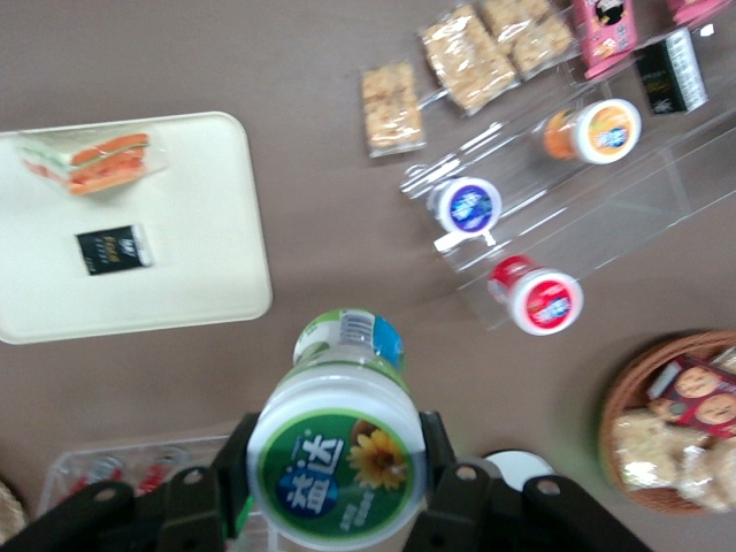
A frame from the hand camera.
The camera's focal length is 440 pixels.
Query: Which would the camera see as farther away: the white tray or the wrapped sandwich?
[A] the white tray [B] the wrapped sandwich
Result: [A] the white tray
